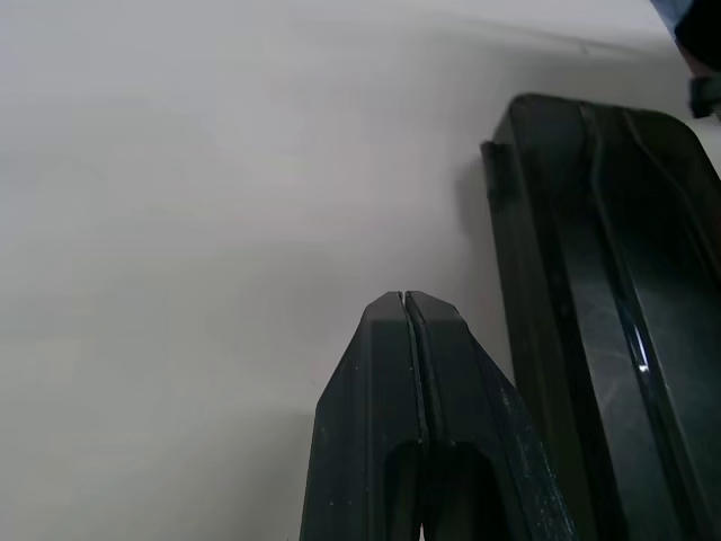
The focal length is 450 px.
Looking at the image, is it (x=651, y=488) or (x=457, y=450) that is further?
(x=651, y=488)

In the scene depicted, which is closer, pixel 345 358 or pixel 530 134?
pixel 345 358

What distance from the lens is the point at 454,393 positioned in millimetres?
62

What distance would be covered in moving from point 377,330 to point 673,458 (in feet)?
0.279

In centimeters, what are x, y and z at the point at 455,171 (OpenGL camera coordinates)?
(3.8, 4.1, -18.0)

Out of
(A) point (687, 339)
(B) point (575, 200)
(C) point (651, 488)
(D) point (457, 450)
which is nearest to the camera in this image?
(D) point (457, 450)

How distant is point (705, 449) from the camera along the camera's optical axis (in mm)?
107

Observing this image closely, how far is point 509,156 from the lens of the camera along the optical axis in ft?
0.522

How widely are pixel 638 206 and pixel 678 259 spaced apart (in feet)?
0.071

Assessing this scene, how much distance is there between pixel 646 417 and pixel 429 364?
0.254ft

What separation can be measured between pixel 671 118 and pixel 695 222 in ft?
0.186

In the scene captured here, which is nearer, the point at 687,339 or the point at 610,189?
the point at 687,339

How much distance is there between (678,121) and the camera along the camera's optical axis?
0.589 feet

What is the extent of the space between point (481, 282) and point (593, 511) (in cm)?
7.6

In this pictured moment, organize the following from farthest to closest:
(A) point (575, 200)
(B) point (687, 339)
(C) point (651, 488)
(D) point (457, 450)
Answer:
(A) point (575, 200) → (B) point (687, 339) → (C) point (651, 488) → (D) point (457, 450)

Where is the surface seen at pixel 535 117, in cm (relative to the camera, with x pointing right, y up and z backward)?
(6.5, 5.8, -16.6)

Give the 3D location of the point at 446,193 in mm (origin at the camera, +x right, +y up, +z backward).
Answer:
(33, 31, -173)

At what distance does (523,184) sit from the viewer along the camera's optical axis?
0.487 ft

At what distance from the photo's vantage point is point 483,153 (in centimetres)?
16.9

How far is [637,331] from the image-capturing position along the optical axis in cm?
12.2

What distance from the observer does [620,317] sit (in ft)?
0.404

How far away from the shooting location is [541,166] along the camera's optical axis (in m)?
0.152

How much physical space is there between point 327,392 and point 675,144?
0.176 m
